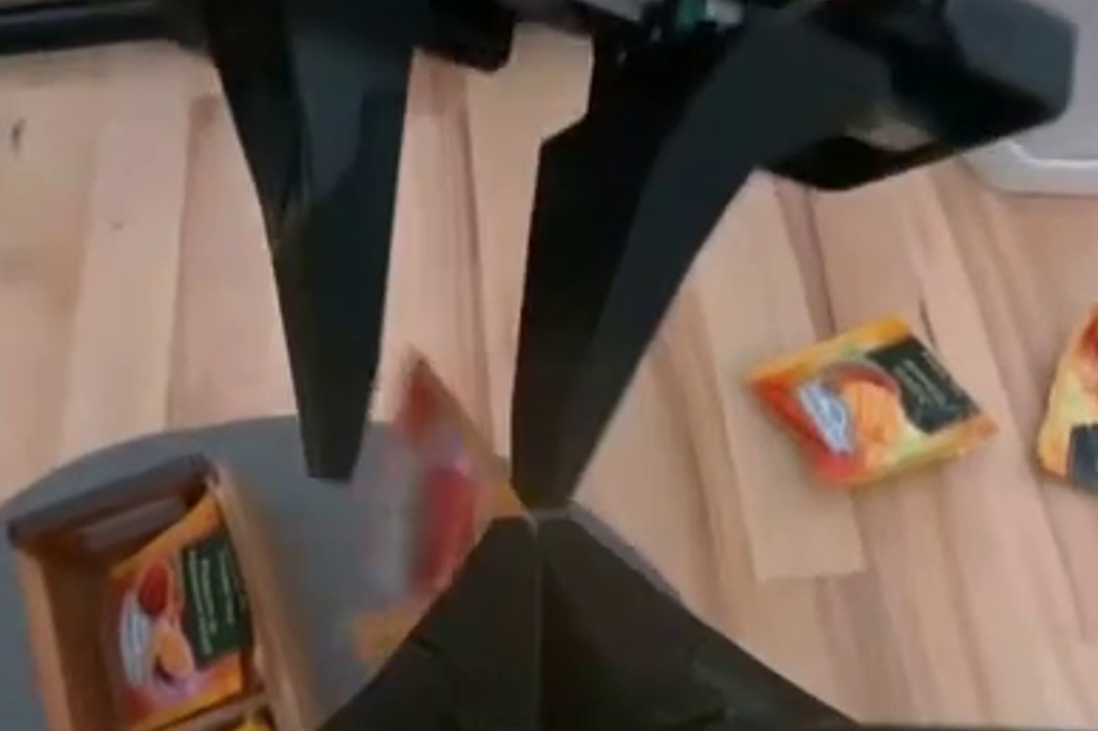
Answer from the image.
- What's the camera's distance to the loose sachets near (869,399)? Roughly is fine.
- 14 inches from the camera.
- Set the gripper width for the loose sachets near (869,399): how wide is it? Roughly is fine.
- About 3 inches across.
